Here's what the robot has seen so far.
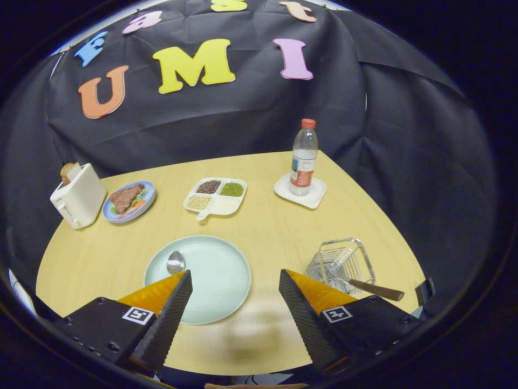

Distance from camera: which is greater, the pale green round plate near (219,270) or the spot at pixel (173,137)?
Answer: the spot at pixel (173,137)
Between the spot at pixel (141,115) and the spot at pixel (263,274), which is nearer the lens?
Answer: the spot at pixel (263,274)
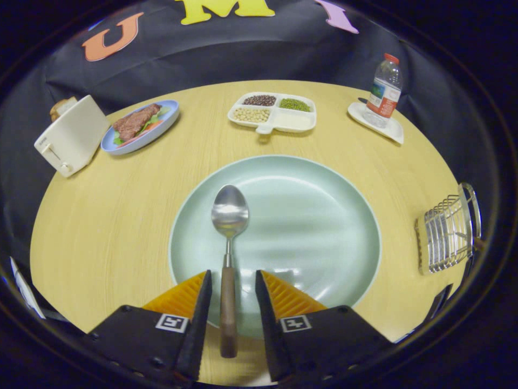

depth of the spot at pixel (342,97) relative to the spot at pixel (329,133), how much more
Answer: 0.126 m
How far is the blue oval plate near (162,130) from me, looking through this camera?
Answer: 0.256 m
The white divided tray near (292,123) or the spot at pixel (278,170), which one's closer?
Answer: the spot at pixel (278,170)
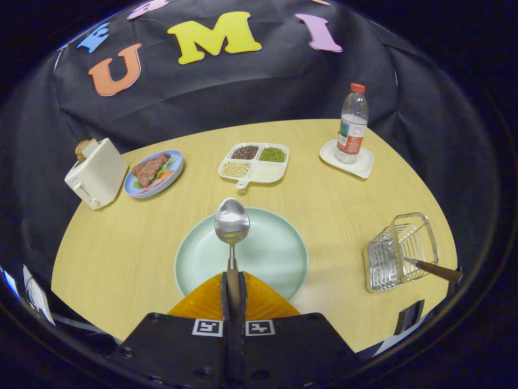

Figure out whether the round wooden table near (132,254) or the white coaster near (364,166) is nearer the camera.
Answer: the round wooden table
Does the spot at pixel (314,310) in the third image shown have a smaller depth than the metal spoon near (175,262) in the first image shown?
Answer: yes
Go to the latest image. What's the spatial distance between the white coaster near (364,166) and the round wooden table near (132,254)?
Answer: 0.564 m
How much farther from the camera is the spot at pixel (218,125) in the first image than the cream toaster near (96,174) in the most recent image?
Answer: 0.417 m
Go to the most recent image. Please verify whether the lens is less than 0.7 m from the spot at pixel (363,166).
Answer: yes
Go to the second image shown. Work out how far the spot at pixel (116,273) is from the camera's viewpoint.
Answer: 0.129 m
